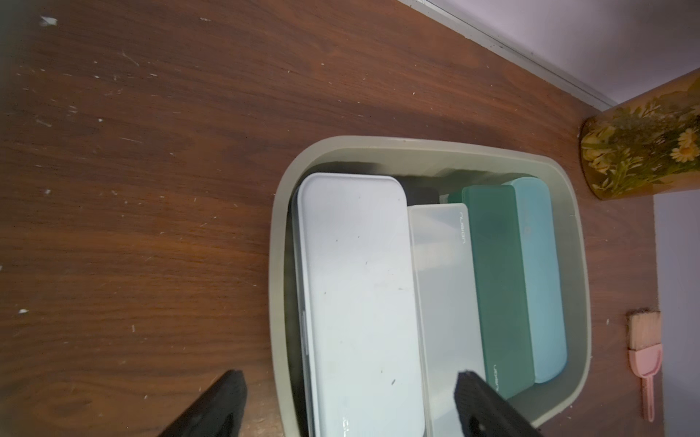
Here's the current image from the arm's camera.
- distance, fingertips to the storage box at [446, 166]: 21.8 cm
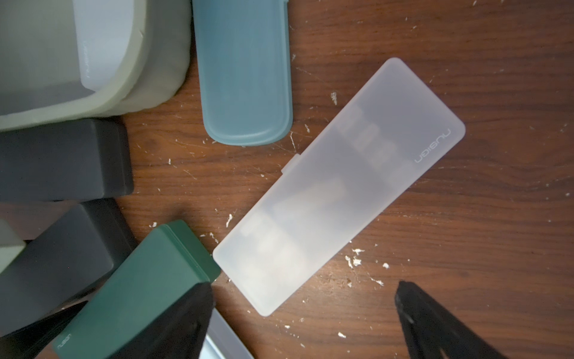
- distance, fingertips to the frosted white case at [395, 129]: 11.8 cm
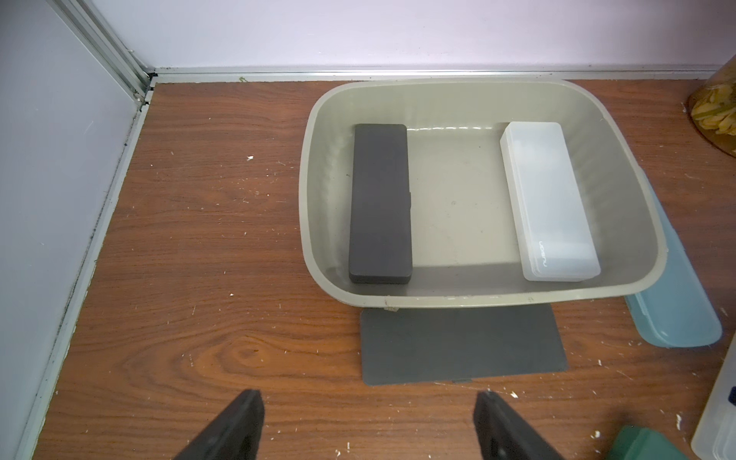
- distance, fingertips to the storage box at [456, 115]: 35.1 cm
